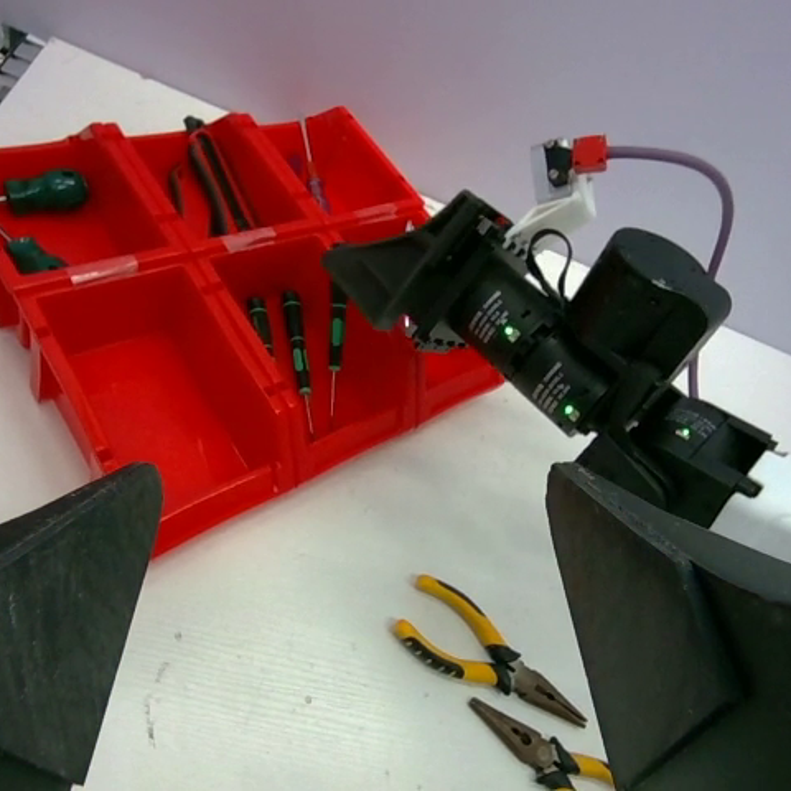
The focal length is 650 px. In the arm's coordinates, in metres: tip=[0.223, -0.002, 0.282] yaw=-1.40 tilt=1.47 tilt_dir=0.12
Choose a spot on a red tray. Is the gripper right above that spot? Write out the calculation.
Red tray: pixel (154, 366)
Spot straight below the gripper: (167, 682)
Gap right in the picture ≈ -0.046 m
Gap up in the picture ≈ 0.218 m
Picture right, in the arm's axes = (cos(yaw), sin(yaw)) = (cos(-1.40), sin(-1.40)) = (0.170, -0.985)
Picture up, in the arm's axes = (-sin(yaw), cos(yaw)) = (0.985, 0.170)
Move = gap right * picture right + gap up * picture up = -0.046 * (0.170, -0.985) + 0.218 * (0.985, 0.170) = (0.207, 0.082) m
Target = tip + move = (0.223, -0.002) + (0.207, 0.082) = (0.430, 0.080) m
Distance to move = sqrt(0.207^2 + 0.082^2) = 0.223 m
Lined up (within 0.02 m)? 0.223 >= 0.02, so no
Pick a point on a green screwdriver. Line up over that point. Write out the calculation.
Green screwdriver: pixel (27, 254)
Spot straight below the gripper: (167, 682)
Gap right in the picture ≈ -0.146 m
Gap up in the picture ≈ 0.269 m
Picture right, in the arm's axes = (cos(yaw), sin(yaw)) = (cos(-1.40), sin(-1.40)) = (0.170, -0.985)
Picture up, in the arm's axes = (-sin(yaw), cos(yaw)) = (0.985, 0.170)
Move = gap right * picture right + gap up * picture up = -0.146 * (0.170, -0.985) + 0.269 * (0.985, 0.170) = (0.240, 0.190) m
Target = tip + move = (0.223, -0.002) + (0.240, 0.190) = (0.463, 0.188) m
Distance to move = sqrt(0.240^2 + 0.190^2) = 0.306 m
Lined up before moving (within 0.02 m)? 0.306 >= 0.02, so no
